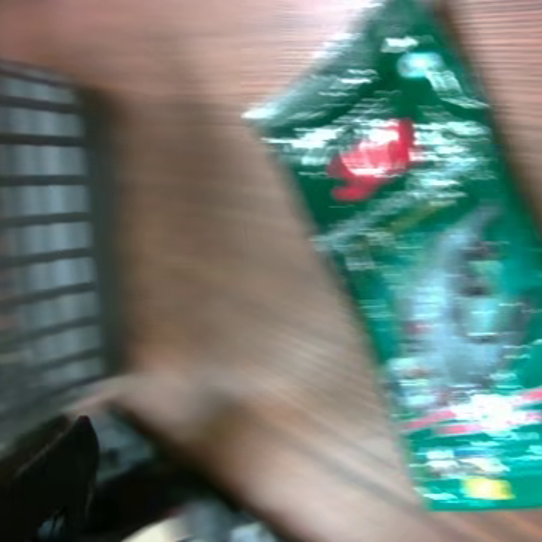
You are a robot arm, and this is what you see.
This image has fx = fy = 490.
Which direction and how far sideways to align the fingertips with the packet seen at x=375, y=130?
2.3 centimeters to the right
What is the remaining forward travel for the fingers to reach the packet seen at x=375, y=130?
about 22.0 centimeters
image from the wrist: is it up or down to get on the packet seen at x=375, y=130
up
